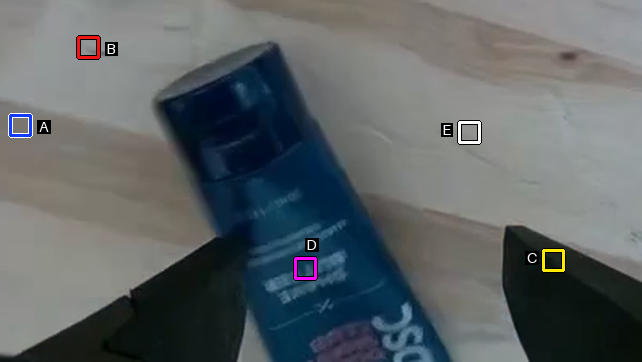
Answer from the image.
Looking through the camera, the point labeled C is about 87 millimeters away.
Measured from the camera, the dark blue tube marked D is 120 millimeters away.
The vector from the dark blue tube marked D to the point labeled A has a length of 80 millimeters.
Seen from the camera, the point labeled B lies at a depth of 125 millimeters.
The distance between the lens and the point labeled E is 131 millimeters.
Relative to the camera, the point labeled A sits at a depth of 131 millimeters.
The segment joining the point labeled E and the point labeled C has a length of 50 millimeters.
